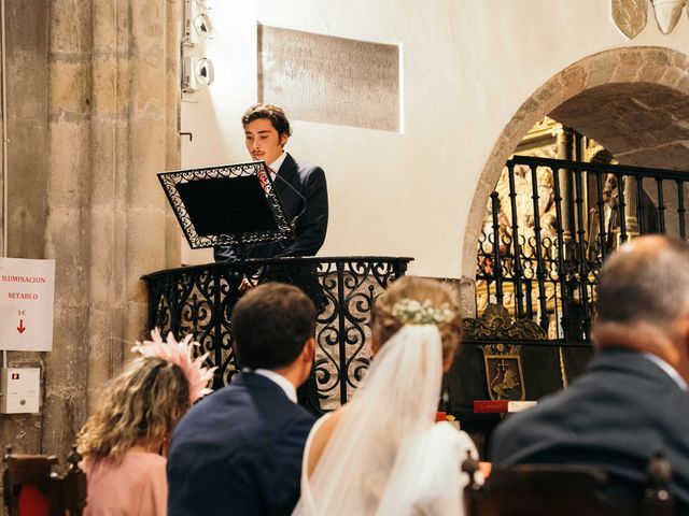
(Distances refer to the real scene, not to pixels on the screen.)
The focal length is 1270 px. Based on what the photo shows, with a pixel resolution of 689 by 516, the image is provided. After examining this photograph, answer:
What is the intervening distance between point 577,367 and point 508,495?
7.20 meters

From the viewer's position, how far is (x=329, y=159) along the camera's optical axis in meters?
8.45

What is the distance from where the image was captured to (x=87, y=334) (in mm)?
7273

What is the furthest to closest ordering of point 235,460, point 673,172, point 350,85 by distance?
point 673,172 → point 350,85 → point 235,460

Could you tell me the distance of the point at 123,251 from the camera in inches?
290

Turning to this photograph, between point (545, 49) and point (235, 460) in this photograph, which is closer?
point (235, 460)

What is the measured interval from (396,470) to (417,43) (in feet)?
20.6

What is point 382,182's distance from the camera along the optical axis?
342 inches

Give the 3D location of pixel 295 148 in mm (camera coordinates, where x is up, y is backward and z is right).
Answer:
(717, -8336, -321)

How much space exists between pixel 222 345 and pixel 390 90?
9.26 feet

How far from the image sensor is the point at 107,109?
7.45 metres

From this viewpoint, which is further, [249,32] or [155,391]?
[249,32]

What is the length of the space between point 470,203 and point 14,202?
10.9 ft

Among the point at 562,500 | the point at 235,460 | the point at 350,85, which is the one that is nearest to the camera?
the point at 562,500

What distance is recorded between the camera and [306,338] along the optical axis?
3.41m

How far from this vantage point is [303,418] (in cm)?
332

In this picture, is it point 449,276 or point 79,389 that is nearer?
point 79,389

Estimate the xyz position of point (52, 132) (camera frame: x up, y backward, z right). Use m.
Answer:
(0.73, -7.43, -1.71)

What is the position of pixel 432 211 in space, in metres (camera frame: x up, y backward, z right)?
(0.33, -8.93, 0.62)

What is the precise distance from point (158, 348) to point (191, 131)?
3.79 metres

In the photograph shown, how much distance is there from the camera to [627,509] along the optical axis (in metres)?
2.14

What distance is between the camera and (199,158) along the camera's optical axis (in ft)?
25.7

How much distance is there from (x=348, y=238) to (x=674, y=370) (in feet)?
20.2
